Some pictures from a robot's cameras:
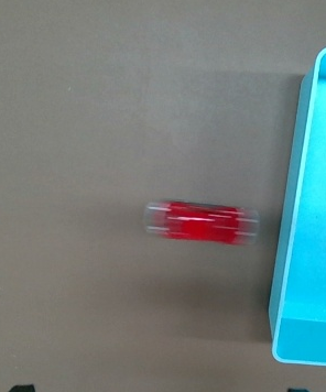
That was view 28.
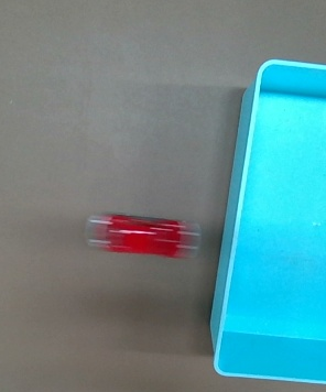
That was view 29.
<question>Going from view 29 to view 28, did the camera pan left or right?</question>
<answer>left</answer>
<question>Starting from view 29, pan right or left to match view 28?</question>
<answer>left</answer>
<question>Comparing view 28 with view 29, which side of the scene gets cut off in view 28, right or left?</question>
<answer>right</answer>
